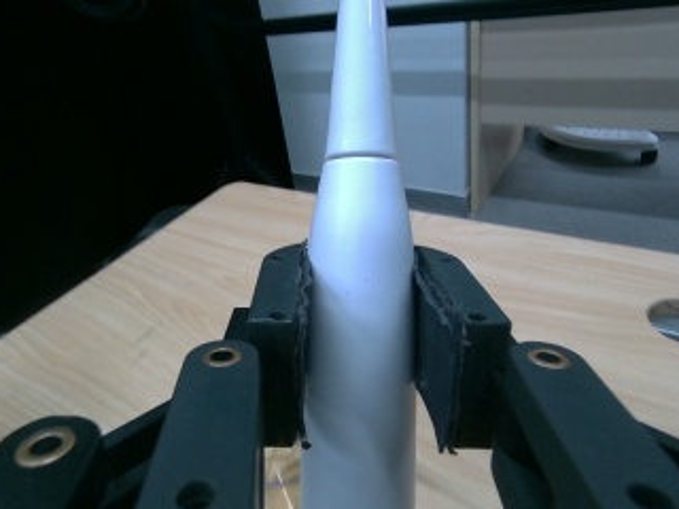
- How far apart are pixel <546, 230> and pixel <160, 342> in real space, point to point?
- About 1232 mm apart.
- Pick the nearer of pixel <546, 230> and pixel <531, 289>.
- Pretty sure it's pixel <531, 289>.
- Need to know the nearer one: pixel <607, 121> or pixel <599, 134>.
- Pixel <607, 121> is the nearer one.
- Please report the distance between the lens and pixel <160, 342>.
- Around 414 mm.
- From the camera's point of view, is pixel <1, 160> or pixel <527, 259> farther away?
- Pixel <1, 160>, I'd say.
